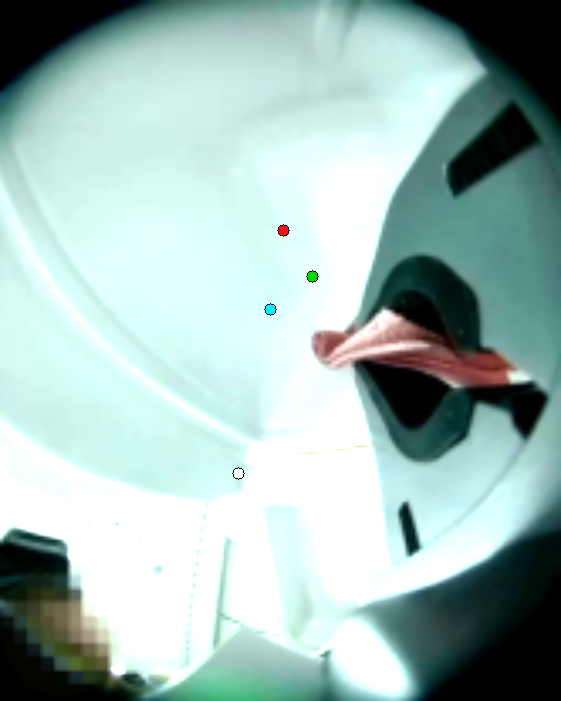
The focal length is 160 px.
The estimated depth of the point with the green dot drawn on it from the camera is 18.6 cm.
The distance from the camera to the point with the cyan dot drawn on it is 18.4 cm.
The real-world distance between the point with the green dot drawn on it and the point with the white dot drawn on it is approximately 21.5 cm.
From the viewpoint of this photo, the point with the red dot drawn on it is 15.1 cm away.
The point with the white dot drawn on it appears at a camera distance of 11.4 cm.
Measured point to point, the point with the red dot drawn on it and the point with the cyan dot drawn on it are 8.7 cm apart.
